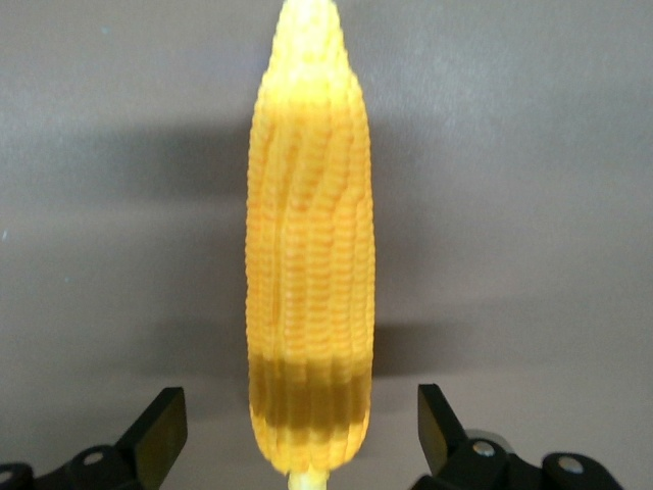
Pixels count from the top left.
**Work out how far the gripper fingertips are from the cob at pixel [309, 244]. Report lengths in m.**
approx. 0.069 metres

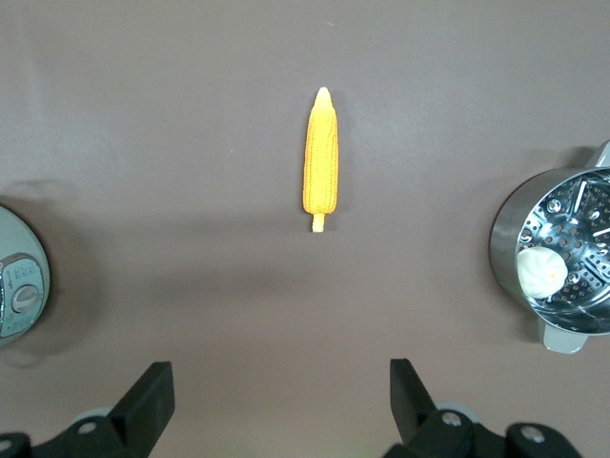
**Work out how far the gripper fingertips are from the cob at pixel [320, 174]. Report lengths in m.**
approx. 0.391 metres

